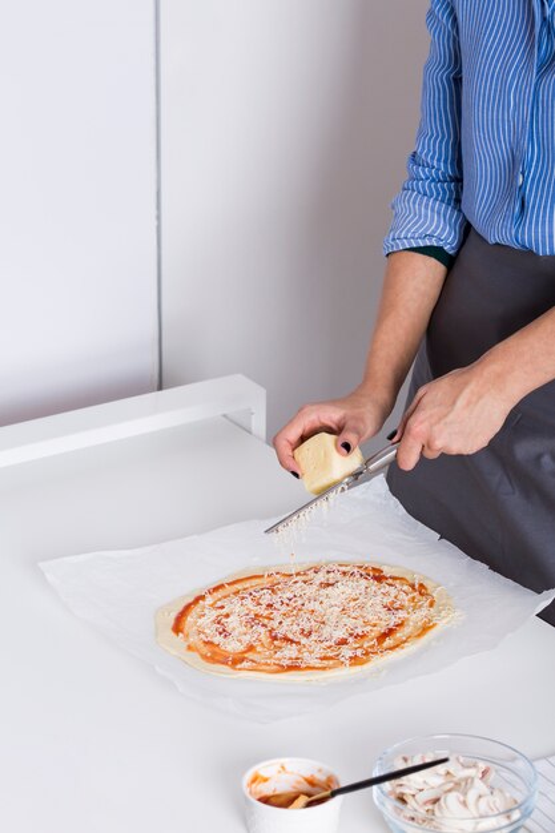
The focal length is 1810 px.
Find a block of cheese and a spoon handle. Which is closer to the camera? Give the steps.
Block of cheese: pixel (324, 462), depth ≈ 184.2 cm
Spoon handle: pixel (386, 777), depth ≈ 149.4 cm
Depths: 149.4 < 184.2
Closer: spoon handle
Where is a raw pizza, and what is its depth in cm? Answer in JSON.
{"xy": [302, 620], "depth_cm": 182.9}
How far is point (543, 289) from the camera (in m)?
1.895
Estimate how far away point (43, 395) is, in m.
2.380
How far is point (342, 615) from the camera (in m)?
1.838
